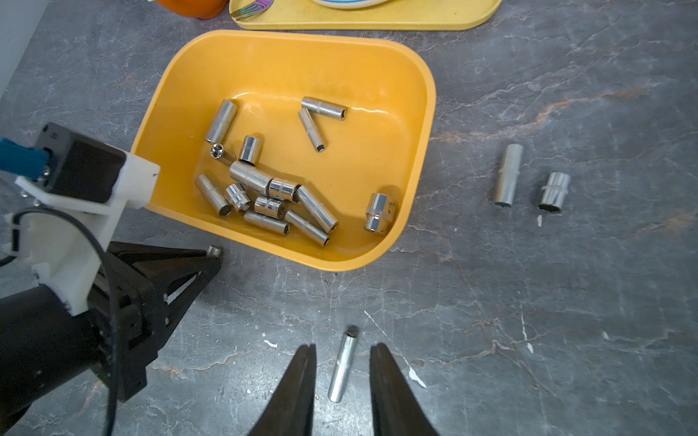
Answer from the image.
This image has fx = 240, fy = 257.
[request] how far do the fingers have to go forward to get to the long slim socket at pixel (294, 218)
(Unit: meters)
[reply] 0.138 m.
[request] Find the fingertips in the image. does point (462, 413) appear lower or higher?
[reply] In the image, point (462, 413) appears lower than the fingertips.
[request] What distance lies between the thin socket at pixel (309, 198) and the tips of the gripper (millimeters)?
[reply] approx 147 mm
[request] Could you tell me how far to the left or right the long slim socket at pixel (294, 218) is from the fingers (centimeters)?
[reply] Close to 4.5 cm left.
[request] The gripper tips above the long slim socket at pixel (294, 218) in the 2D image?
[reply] No.
